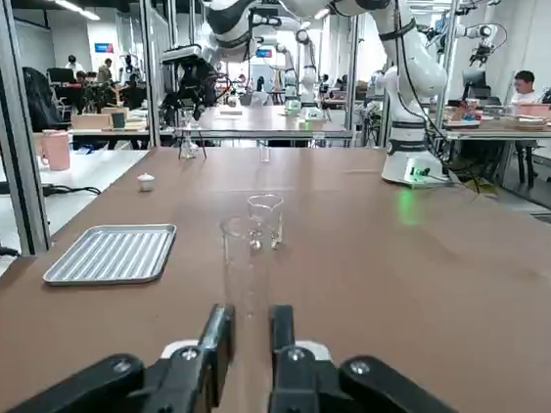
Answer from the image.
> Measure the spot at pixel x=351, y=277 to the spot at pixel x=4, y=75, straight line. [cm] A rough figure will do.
approximately 69 centimeters
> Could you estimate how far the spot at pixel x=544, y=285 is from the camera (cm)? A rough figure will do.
approximately 66 centimeters
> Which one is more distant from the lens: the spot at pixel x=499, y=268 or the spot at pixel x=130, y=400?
the spot at pixel x=499, y=268
